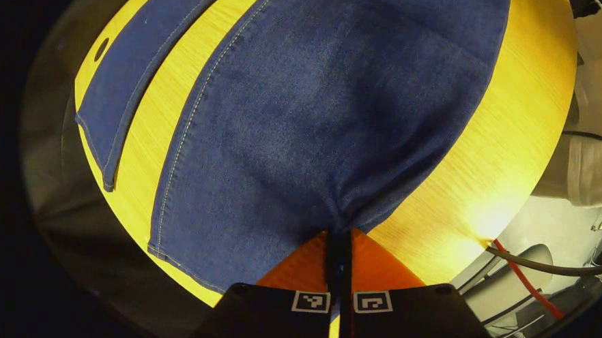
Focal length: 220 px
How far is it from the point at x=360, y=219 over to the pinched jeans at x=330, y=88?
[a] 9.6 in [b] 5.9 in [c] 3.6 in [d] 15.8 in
c
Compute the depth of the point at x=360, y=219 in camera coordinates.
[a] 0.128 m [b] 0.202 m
a
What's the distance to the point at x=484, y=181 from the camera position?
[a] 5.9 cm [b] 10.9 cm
b
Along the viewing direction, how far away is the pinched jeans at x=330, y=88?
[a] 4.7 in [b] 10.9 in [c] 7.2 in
a
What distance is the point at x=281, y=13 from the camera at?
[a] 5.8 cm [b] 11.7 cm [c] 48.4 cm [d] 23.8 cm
b
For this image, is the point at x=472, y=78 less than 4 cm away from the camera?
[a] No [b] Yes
a
